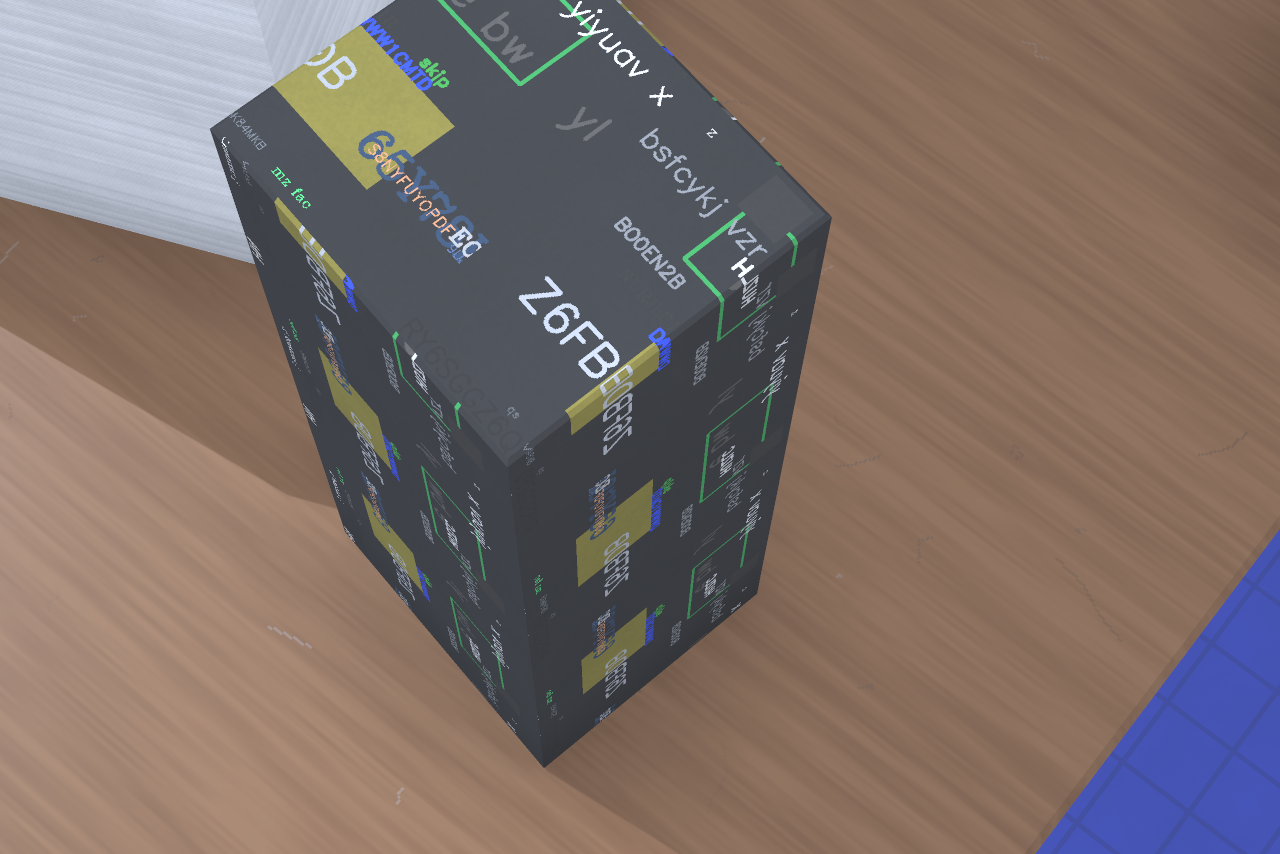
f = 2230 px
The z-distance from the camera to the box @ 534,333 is 33.9 centimetres.
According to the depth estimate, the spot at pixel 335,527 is 53.3 centimetres from the camera.
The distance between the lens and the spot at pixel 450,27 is 35.9 centimetres.
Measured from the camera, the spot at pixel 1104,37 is 58.7 centimetres away.
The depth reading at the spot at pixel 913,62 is 58.3 centimetres.
